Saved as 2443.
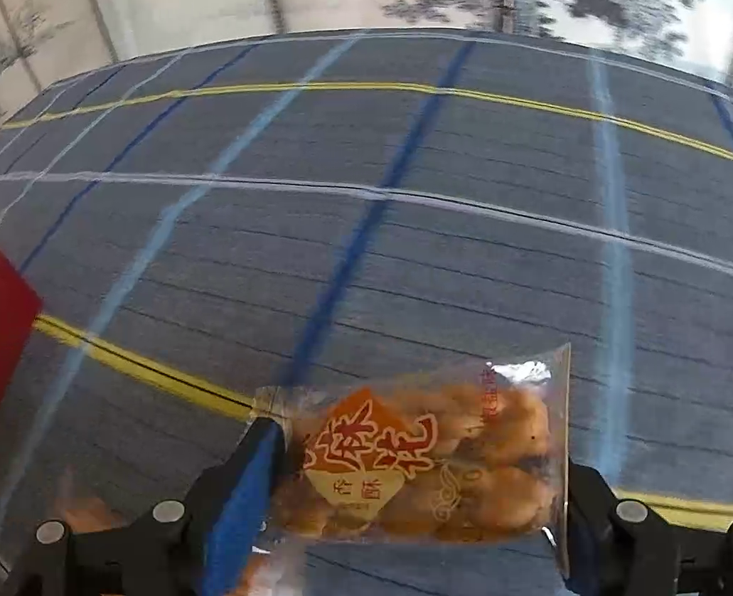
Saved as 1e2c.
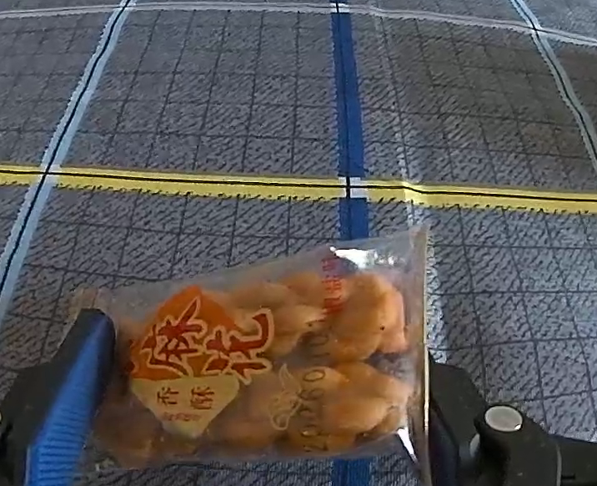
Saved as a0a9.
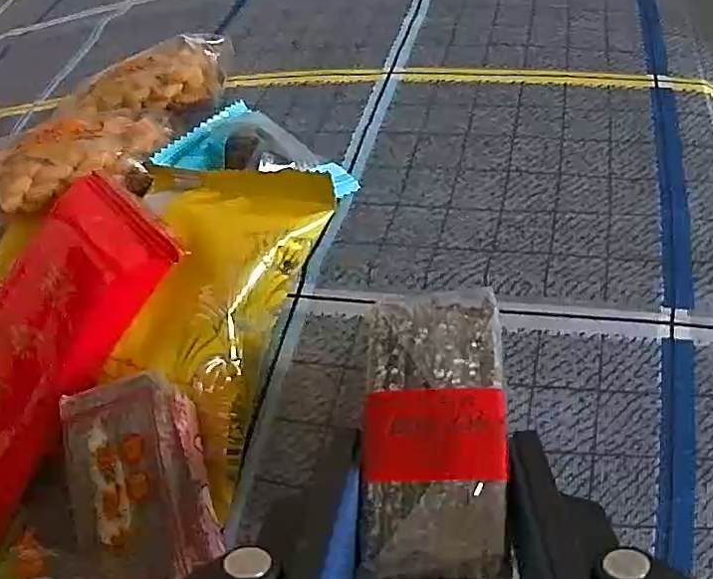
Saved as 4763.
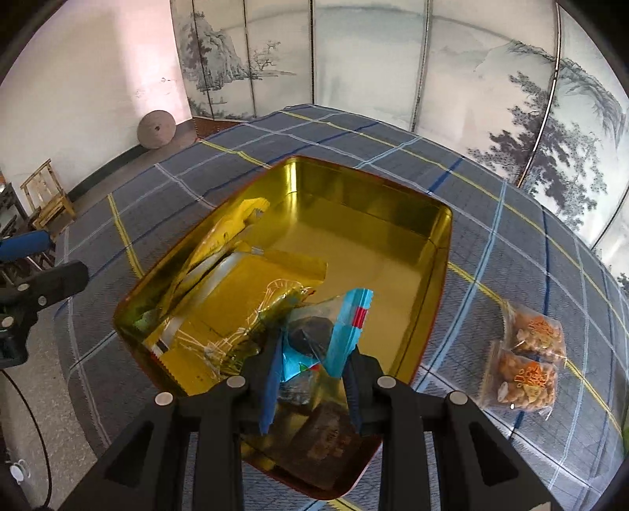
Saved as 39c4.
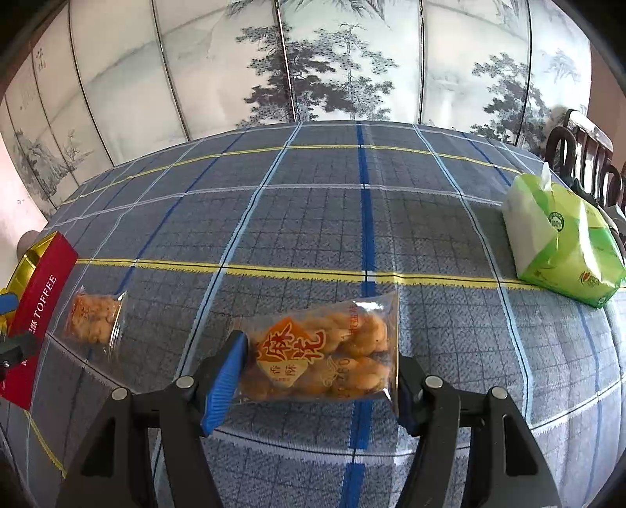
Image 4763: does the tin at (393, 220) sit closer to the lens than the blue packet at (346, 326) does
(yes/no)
no
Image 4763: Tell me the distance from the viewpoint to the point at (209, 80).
~48.6 inches
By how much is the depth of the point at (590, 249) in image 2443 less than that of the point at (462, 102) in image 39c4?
18.2 inches
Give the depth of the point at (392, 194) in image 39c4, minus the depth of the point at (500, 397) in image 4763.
3.4 inches
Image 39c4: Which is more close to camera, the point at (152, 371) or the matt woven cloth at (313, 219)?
the point at (152, 371)
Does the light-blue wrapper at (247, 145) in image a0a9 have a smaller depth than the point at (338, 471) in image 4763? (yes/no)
no
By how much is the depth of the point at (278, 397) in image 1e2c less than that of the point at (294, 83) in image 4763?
33.8 inches
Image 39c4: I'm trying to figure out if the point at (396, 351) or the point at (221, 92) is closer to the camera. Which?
the point at (396, 351)
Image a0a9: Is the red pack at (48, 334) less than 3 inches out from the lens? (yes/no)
no
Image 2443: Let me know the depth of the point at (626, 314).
~5.5 inches
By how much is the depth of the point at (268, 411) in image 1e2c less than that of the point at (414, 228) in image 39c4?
3.4 inches
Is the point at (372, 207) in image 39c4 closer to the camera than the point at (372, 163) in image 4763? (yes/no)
yes
